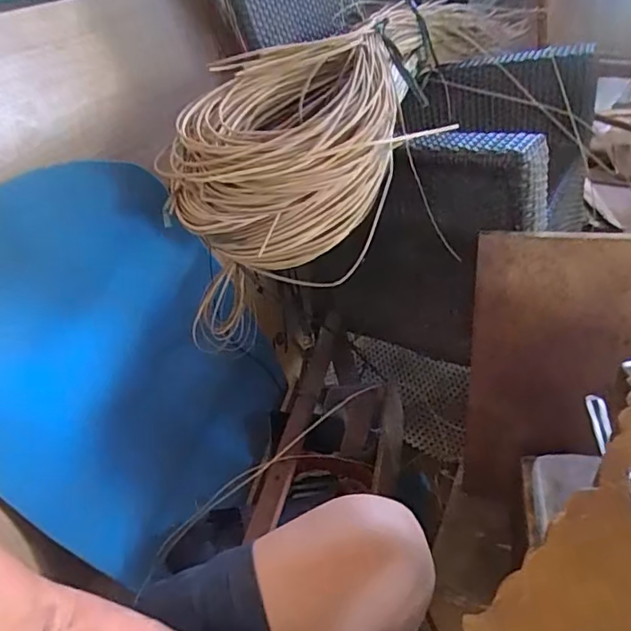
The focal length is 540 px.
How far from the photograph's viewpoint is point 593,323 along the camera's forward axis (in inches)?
31.23

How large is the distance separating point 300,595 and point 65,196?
24.58 inches

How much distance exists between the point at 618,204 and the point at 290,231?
1409 millimetres

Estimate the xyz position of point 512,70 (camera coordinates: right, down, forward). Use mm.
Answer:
(383, -479, 1058)

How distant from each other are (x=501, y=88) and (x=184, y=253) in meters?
0.712

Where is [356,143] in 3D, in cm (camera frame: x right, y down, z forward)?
(4.6, -19.2, 60.0)

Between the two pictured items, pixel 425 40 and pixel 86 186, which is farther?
pixel 425 40

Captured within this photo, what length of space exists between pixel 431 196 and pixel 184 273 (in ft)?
1.399

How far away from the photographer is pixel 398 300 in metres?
1.075

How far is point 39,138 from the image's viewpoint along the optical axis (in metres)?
0.808

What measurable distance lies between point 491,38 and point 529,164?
0.815 m

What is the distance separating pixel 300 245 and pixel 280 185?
11.3 centimetres

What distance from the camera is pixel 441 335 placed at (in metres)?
1.113

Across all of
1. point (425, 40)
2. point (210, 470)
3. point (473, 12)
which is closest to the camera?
point (210, 470)

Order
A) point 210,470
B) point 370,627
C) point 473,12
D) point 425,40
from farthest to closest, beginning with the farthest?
point 473,12 → point 425,40 → point 210,470 → point 370,627

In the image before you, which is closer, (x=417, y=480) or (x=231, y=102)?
(x=231, y=102)

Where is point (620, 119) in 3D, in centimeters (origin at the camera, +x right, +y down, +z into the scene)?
(116.1, -74.6, 207.9)

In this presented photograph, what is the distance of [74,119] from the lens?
2.804 ft

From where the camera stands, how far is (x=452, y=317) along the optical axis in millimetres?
1075

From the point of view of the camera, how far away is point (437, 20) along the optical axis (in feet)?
3.457

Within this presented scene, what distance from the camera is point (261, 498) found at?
0.791 meters

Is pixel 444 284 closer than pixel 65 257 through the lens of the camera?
No

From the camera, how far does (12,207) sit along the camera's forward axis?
74.8 centimetres
